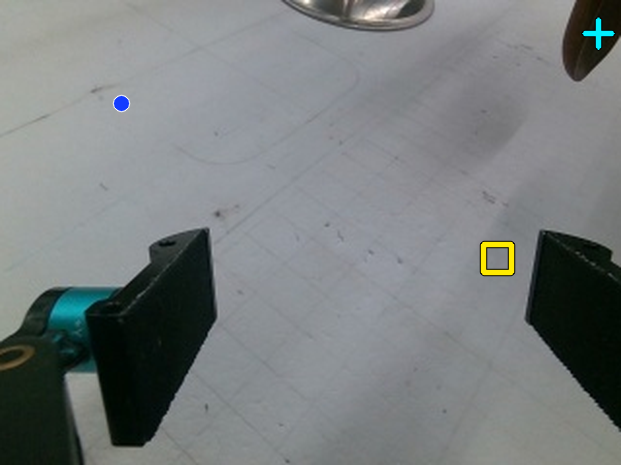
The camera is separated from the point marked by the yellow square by 20.5 cm.
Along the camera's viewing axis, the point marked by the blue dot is 24.5 cm out.
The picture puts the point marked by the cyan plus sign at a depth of 18.1 cm.
